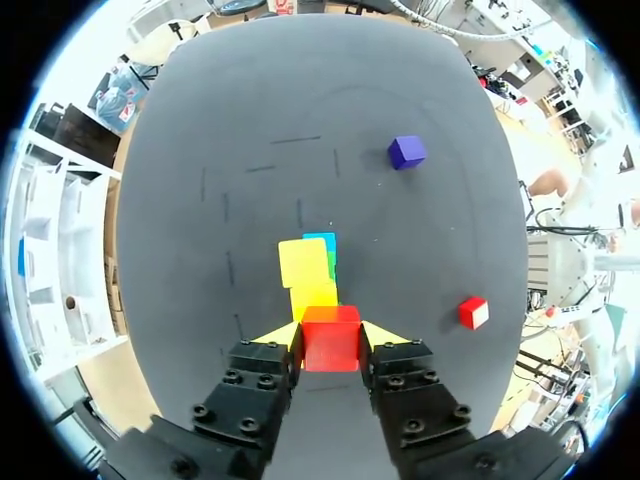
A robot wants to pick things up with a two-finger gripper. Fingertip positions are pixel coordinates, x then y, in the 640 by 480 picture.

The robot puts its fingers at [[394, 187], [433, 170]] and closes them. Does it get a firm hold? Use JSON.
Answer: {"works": false, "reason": "slips"}

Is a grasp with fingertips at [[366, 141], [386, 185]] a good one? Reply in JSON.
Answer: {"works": false, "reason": "misses"}

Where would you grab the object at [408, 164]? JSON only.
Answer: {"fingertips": [[394, 130], [412, 184]]}

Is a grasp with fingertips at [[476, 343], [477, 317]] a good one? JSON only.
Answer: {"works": false, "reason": "finger_hits_object"}

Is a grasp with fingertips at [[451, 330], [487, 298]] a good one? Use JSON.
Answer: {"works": true}

